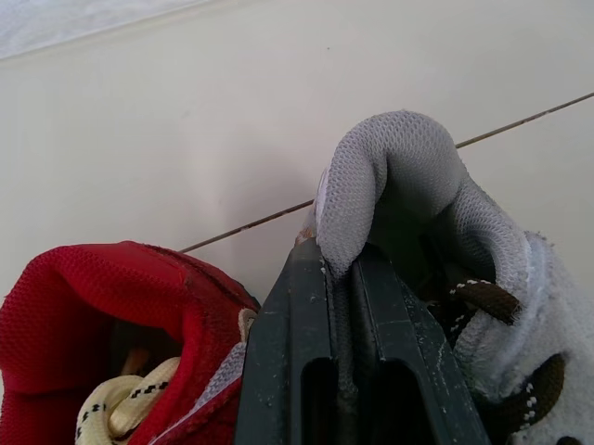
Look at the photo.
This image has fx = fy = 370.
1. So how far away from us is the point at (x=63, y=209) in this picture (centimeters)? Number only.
15.2
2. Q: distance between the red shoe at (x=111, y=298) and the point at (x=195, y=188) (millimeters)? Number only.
77
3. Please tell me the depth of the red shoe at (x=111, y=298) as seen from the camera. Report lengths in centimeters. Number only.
7.7
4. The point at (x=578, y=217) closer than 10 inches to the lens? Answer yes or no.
Yes
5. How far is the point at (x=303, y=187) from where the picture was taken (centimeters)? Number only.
14.2
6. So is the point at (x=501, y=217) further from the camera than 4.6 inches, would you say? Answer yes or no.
No
